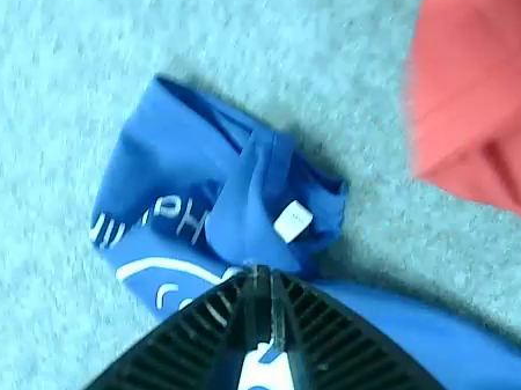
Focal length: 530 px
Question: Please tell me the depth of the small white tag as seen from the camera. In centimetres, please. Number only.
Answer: 24.5

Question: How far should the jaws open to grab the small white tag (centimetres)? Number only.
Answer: 1.7

